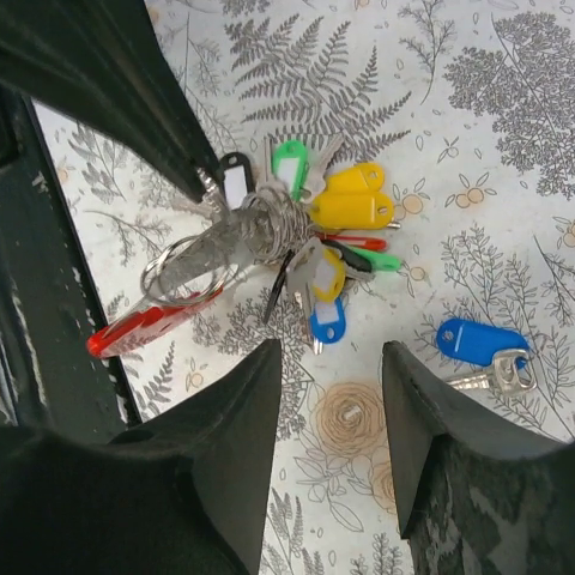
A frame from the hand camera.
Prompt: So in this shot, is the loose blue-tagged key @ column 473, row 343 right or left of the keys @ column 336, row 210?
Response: right

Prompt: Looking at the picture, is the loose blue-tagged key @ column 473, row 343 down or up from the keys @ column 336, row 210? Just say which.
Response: down

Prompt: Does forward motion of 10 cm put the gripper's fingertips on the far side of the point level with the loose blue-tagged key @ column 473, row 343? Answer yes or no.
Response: yes

